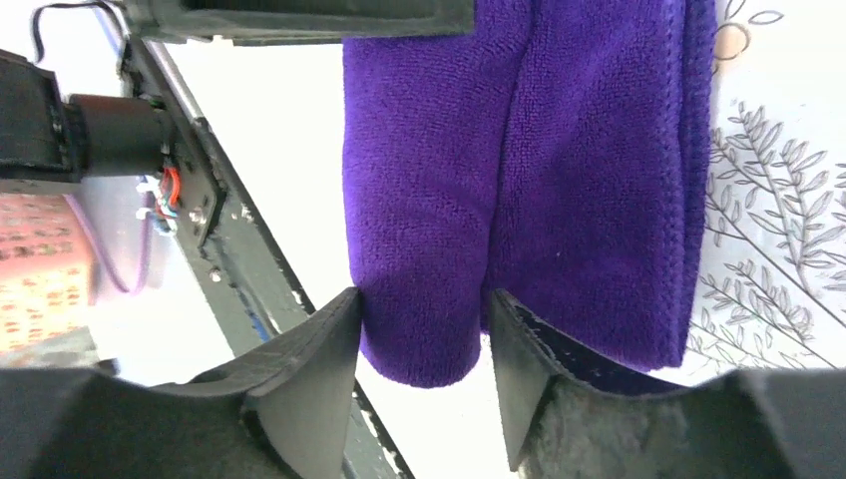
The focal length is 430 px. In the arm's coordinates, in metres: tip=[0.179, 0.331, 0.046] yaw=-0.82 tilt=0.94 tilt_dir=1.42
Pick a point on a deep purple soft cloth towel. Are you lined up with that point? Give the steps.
Deep purple soft cloth towel: pixel (527, 140)
Going straight down, the gripper lands at: (424, 295)
Error right in the picture ≈ 0.024 m
Error up in the picture ≈ 0.052 m
Picture right, in the arm's axes = (cos(yaw), sin(yaw)) = (cos(-0.82), sin(-0.82)) = (0.682, -0.731)
Picture up, in the arm's axes = (-sin(yaw), cos(yaw)) = (0.731, 0.682)
Move = error right · picture right + error up · picture up = 0.024 · (0.682, -0.731) + 0.052 · (0.731, 0.682) = (0.054, 0.018) m
New position = tip + move = (0.179, 0.331) + (0.054, 0.018) = (0.233, 0.349) m
Distance to move = √(0.054² + 0.018²) = 0.057 m
Lined up (within 0.02 m)? 0.057 ≥ 0.02, so no
